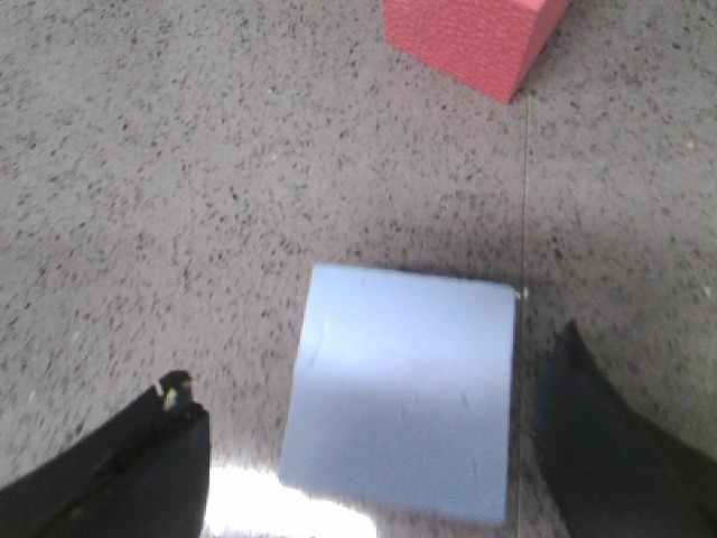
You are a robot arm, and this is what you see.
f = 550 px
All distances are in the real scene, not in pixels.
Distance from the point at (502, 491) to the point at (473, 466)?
Taking depth into account, the point at (473, 466) and the point at (502, 491) are 0.9 cm apart.
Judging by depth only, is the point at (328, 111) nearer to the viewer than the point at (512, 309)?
no
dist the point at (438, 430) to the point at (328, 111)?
A string stretched from the point at (438, 430) to the point at (328, 111) would measure 14.4 cm.
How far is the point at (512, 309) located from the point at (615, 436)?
The point at (615, 436) lies at a distance from the point at (512, 309) of about 7.3 cm.
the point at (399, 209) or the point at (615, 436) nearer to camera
Between the point at (615, 436) and the point at (399, 209), the nearer to the camera turns out to be the point at (615, 436).
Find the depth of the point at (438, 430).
The camera is separated from the point at (438, 430) by 14.8 cm.
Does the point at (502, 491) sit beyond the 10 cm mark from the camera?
yes
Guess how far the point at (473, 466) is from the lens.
The distance from the camera to the point at (473, 466) is 14.6 cm.
